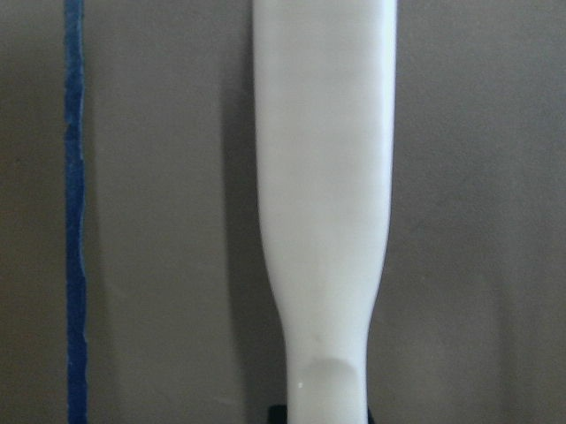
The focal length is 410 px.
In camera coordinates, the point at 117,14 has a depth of 7.5 inches.
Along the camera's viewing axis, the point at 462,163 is 7.3 inches out.
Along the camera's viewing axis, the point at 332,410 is 5.0 inches out.
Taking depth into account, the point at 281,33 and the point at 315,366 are 4.2 inches apart.
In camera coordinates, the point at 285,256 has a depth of 5.1 inches.
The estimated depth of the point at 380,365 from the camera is 7.5 inches.
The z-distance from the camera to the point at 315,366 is 5.0 inches.
